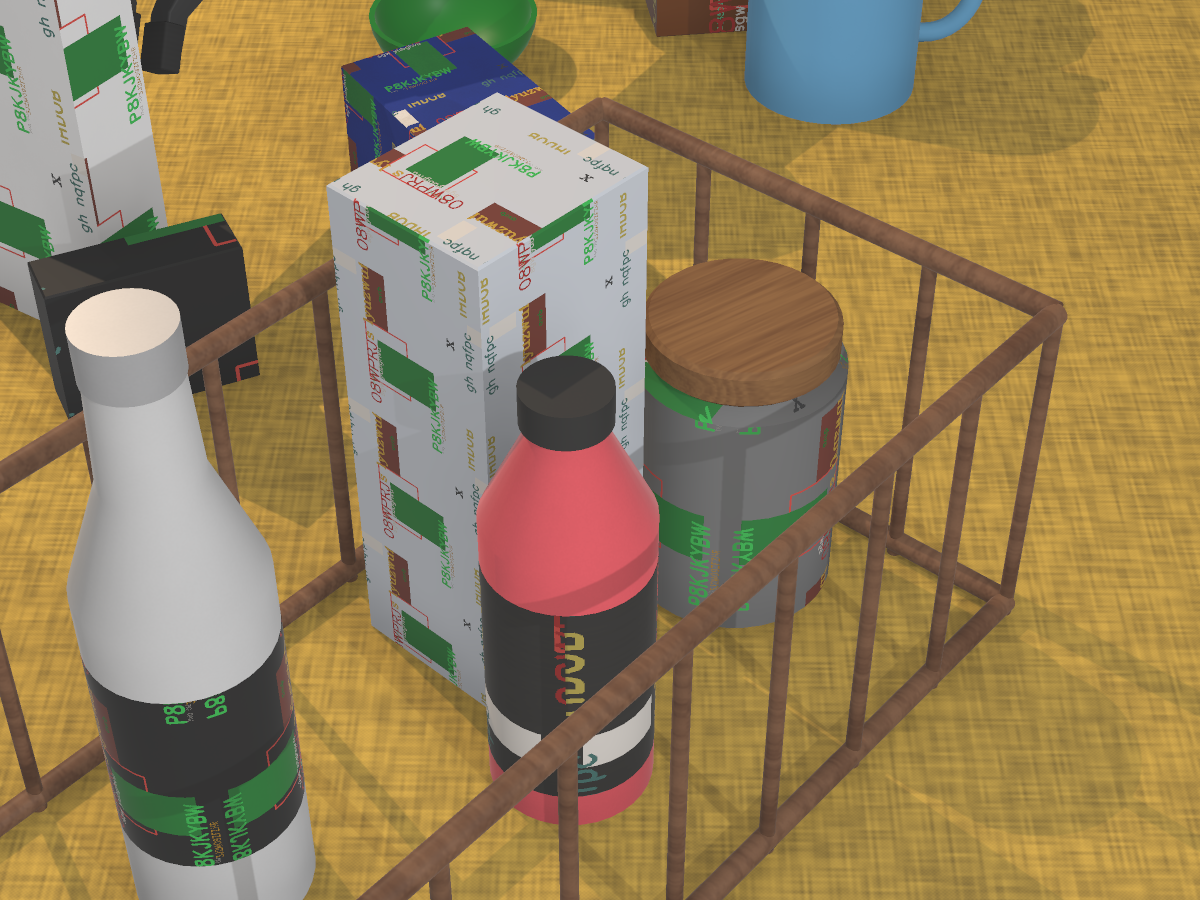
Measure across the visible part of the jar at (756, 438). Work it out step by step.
Real span ≈ 7.0 cm
Endpoints: (644, 436), (840, 440)
Apparent span = √((840 − 644)² + (440 − 436)²) = 196 px
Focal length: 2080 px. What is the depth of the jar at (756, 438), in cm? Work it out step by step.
Depth = focal length × real span ÷ apparent span = 2080 × 7.0 ÷ 196 = 74.3 cm
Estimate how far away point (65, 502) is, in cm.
84.0
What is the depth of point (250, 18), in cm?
113.9
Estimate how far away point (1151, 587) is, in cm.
80.3
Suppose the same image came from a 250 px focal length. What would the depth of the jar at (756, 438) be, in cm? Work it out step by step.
Depth = focal length × real span ÷ apparent span = 250 × 7.0 ÷ 196 = 8.9 cm
